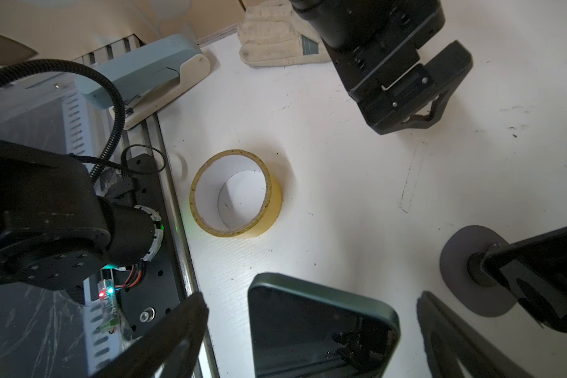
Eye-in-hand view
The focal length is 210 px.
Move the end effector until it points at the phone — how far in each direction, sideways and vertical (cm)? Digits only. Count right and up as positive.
+0.8, -1.5
